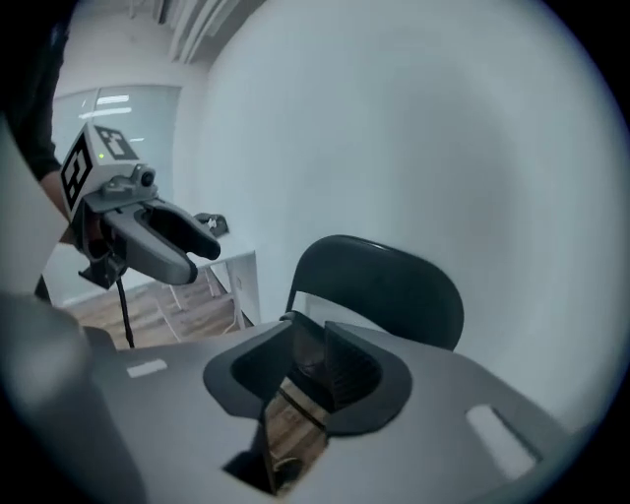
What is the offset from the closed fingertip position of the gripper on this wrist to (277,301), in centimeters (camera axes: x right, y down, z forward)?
(-16.4, 21.8, 62.5)

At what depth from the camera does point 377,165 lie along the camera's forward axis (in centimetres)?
29.2

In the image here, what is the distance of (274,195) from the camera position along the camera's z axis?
545mm

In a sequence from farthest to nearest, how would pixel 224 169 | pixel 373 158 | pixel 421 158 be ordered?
pixel 224 169 → pixel 373 158 → pixel 421 158

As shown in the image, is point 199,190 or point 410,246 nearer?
point 410,246

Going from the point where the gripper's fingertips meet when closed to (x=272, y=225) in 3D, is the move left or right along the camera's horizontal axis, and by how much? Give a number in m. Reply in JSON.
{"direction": "left", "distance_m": 0.151}

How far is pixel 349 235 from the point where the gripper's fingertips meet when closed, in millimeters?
306

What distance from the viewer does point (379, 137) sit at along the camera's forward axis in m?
0.268

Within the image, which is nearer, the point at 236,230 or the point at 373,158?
the point at 373,158

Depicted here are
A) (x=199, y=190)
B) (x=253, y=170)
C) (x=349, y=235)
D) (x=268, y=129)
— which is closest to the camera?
(x=349, y=235)

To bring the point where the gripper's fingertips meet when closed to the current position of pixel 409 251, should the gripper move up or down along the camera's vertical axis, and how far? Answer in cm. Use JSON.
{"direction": "up", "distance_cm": 4.8}

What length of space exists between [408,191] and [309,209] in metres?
0.277

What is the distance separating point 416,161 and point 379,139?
9.8cm

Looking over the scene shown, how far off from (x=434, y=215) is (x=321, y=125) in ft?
1.212

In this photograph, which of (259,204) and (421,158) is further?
(259,204)

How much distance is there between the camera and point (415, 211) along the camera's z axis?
0.267 metres

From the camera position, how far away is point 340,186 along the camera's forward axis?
0.367 meters

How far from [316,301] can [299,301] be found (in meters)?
0.100

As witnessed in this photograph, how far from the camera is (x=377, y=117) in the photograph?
0.835 ft

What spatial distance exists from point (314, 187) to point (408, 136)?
27.3cm

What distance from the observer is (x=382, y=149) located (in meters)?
0.273

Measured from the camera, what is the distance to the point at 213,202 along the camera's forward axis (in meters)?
1.016

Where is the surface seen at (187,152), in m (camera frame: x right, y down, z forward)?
(-1.594, -1.263, 1.389)

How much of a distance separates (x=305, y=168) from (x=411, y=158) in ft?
0.958

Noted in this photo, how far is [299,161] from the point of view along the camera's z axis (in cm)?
42.9

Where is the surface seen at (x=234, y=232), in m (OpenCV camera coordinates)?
(-0.479, -0.104, 0.881)

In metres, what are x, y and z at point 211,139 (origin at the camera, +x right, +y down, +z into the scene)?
(-0.785, -0.871, 0.885)
